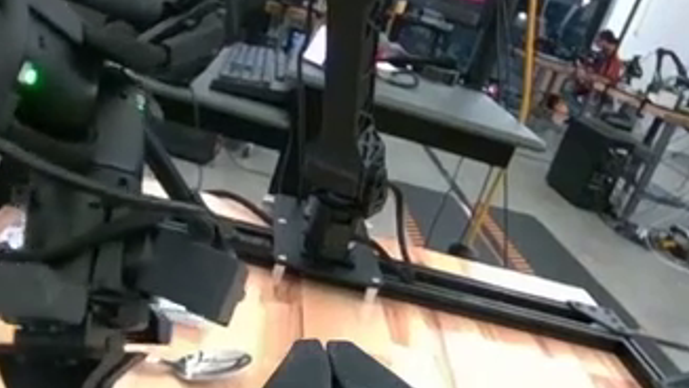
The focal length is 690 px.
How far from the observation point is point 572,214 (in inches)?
205.17

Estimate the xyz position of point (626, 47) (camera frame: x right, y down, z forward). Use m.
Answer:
(2.167, -1.121, 5.708)

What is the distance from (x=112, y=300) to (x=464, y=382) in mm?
442

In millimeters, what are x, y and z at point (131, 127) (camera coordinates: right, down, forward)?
(-106, -33, 332)

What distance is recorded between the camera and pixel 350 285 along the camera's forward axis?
0.771 m

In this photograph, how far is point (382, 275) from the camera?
815 mm

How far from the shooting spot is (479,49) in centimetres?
159.1

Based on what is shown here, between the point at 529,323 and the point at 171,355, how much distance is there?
0.451 meters

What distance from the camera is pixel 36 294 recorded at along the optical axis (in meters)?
0.257

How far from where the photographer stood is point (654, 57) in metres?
5.415

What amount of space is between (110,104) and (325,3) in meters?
0.306

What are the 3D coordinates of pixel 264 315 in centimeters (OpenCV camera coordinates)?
(-8.0, 12.0, 66.3)

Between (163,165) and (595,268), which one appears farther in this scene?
(595,268)

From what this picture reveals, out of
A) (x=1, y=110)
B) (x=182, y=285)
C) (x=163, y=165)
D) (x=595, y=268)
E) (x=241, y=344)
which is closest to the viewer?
(x=1, y=110)

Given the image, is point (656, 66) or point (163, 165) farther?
point (656, 66)

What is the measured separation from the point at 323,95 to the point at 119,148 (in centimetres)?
39.9

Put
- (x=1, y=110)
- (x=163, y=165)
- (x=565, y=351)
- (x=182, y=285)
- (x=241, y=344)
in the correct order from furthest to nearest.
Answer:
1. (x=565, y=351)
2. (x=163, y=165)
3. (x=241, y=344)
4. (x=182, y=285)
5. (x=1, y=110)

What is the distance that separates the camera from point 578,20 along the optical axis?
572.3 centimetres

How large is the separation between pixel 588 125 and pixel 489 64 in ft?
13.467

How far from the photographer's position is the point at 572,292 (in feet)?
3.123

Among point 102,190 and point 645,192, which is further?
point 645,192

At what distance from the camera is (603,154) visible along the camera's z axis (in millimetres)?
5246

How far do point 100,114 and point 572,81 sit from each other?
5744 mm
